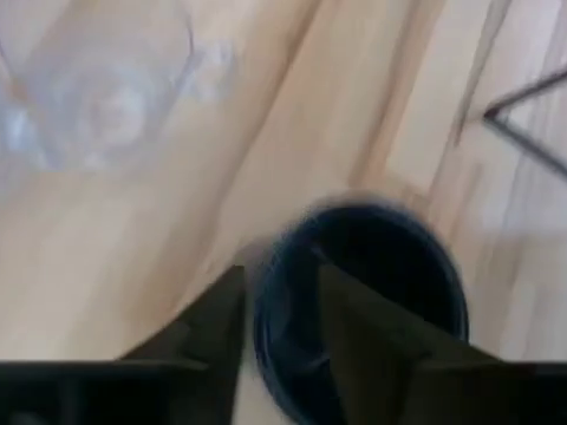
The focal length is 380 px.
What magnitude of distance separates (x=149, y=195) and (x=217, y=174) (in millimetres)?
44

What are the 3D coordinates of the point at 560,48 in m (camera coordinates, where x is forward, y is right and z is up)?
(0.379, 0.259, 0.153)

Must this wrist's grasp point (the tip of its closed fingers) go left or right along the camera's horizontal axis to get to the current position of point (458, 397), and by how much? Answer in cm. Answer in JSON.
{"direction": "right", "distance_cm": 2.1}

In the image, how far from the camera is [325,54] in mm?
281

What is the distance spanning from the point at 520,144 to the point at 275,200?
0.23 meters

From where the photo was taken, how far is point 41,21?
21.2 cm

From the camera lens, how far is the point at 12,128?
0.20 m

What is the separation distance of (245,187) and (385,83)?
0.14 meters

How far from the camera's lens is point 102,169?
21.2 centimetres

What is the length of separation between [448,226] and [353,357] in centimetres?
24.1

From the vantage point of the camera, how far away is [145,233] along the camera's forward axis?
21.6 centimetres

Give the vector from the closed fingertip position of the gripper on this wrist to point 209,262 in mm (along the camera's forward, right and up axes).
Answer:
(117, -46, -11)

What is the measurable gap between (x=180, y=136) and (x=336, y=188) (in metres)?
0.11

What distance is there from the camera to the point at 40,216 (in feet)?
0.64

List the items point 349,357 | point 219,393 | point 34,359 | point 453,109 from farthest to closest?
point 453,109 > point 34,359 > point 349,357 > point 219,393

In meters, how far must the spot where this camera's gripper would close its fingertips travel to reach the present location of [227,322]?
0.04

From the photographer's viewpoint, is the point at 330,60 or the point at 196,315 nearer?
the point at 196,315

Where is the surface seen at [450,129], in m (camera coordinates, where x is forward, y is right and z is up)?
(0.313, 0.131, 0.066)

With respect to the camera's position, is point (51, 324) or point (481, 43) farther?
point (481, 43)

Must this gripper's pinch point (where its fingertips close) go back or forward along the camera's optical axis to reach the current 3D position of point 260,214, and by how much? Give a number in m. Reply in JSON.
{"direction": "forward", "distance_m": 0.134}

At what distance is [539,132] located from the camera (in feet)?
1.15

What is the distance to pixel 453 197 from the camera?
0.30 meters

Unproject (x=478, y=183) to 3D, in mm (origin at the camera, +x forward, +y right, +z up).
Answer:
(314, 153, 23)

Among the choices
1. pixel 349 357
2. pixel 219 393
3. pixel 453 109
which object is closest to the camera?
pixel 219 393

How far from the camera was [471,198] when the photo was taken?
0.31 meters

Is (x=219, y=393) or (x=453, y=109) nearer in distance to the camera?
(x=219, y=393)

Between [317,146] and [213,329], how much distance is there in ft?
0.70
